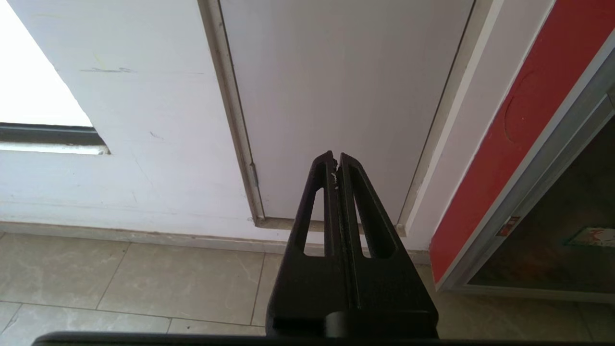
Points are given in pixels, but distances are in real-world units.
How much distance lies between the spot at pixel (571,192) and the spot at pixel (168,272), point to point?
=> 50.5 inches
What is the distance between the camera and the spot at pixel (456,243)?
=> 34.6 inches
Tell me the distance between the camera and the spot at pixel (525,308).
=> 43.1 inches
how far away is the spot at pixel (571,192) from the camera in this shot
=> 24.7 inches
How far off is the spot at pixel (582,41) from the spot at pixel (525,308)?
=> 39.0 inches
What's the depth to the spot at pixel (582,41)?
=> 18.6 inches
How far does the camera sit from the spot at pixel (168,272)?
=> 47.9 inches
